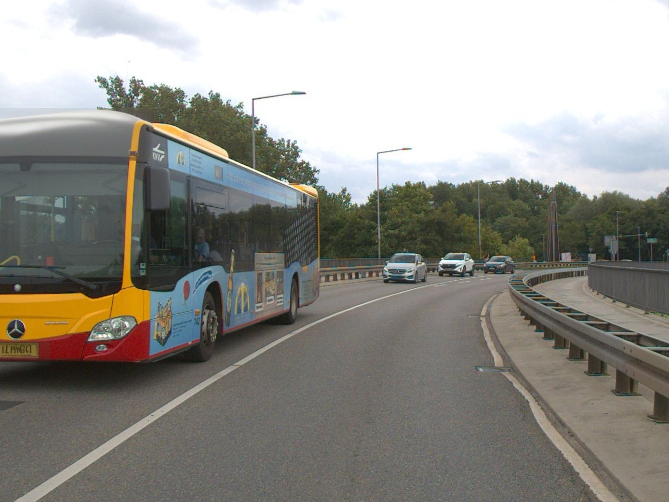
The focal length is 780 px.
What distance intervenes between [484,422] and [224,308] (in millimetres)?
5527

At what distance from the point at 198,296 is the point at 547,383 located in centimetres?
462

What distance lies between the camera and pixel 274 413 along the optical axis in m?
7.41

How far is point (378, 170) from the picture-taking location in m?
57.6

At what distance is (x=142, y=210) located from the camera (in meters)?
10.2

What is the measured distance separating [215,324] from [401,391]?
12.0 ft

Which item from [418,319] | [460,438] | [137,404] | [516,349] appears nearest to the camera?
[460,438]

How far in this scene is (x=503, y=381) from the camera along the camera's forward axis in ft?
30.5

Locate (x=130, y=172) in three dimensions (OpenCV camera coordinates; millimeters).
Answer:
(-2379, -879, 9305)

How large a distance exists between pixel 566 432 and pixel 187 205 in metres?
5.15

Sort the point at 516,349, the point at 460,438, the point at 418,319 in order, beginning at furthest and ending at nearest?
the point at 418,319 → the point at 516,349 → the point at 460,438

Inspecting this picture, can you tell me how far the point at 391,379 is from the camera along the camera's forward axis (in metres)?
9.54

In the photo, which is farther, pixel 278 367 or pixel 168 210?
pixel 278 367

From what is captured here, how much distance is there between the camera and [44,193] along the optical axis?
952 centimetres

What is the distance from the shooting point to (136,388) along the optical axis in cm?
875

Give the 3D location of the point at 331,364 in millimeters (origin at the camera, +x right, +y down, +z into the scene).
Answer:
(-37, 1506, 10866)

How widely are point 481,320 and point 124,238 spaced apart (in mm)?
10243

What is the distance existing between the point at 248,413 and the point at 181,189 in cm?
308

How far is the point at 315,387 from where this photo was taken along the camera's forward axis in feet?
29.2

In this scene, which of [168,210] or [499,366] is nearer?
[168,210]

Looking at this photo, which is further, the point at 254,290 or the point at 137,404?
the point at 254,290

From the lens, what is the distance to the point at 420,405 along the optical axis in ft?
26.0

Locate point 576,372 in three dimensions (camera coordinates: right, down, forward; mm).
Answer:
(2999, 1435, 9483)
